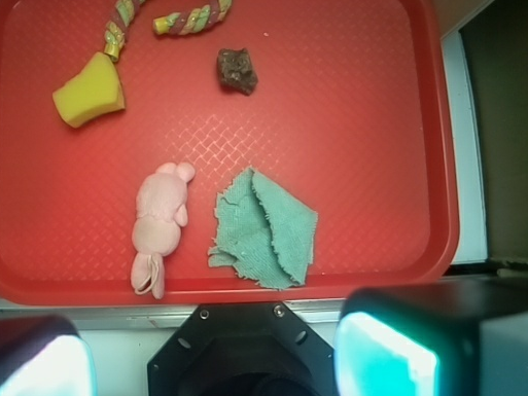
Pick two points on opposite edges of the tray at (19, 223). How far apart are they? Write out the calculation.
Real span ≈ 23.6 cm
Edges: (213, 29), (213, 300)
Span in pixels = 300 - 29 = 271 px
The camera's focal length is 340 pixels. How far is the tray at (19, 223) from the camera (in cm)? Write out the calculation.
Distance from the camera = focal length × real span / span in pixels = 340 × 23.6 / 271 = 29.6 cm
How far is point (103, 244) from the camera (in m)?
0.282
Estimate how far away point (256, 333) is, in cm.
26.4
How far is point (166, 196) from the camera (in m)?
0.250
